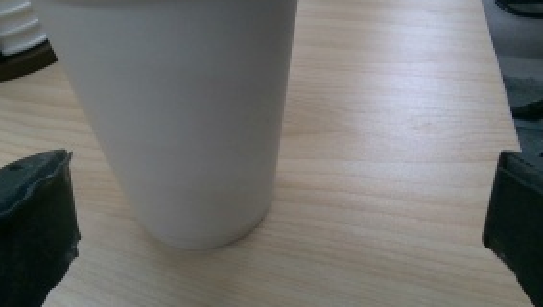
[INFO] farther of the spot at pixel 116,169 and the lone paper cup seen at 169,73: spot at pixel 116,169
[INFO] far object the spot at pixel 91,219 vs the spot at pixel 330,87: spot at pixel 330,87
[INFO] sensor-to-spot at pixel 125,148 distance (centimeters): 13
